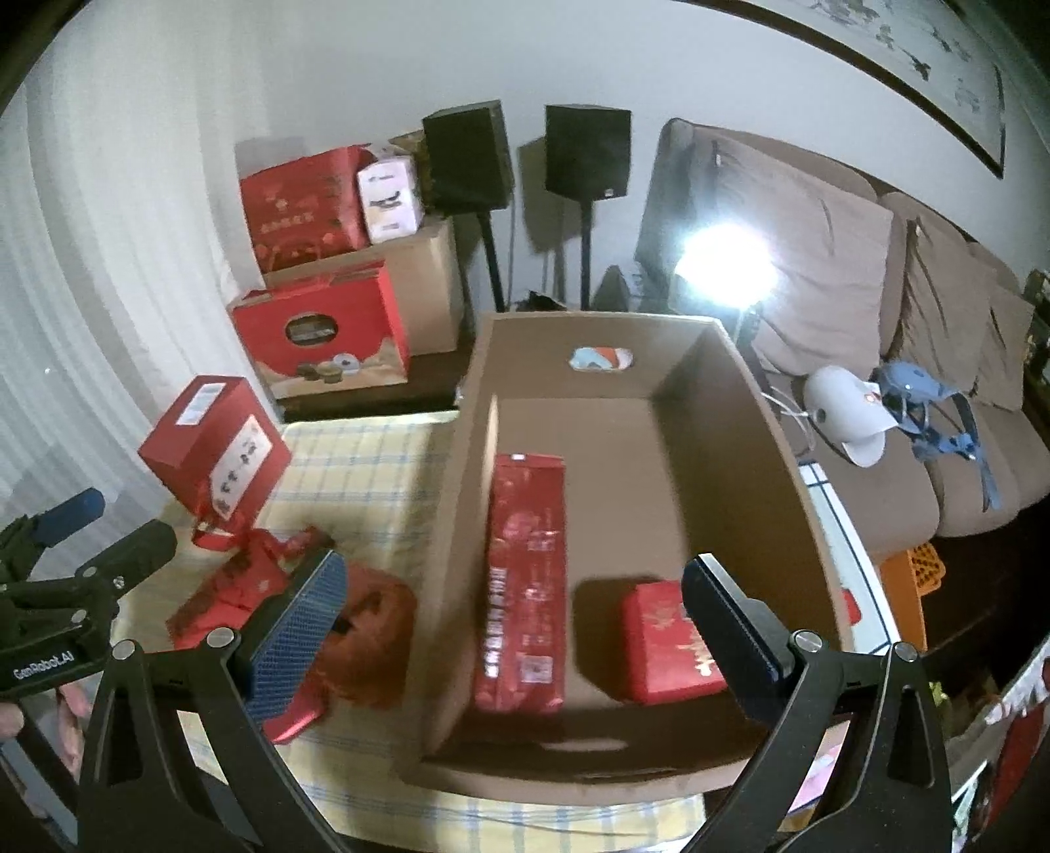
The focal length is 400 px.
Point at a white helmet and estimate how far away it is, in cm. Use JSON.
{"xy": [847, 414], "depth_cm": 55.4}
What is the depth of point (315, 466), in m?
0.379
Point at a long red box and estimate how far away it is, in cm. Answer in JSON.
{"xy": [529, 584], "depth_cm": 26.1}
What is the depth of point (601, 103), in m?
0.681
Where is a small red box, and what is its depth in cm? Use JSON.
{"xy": [667, 640], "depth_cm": 19.5}
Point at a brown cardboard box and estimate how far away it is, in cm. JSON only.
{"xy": [742, 420], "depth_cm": 29.9}
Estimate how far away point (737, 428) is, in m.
0.308
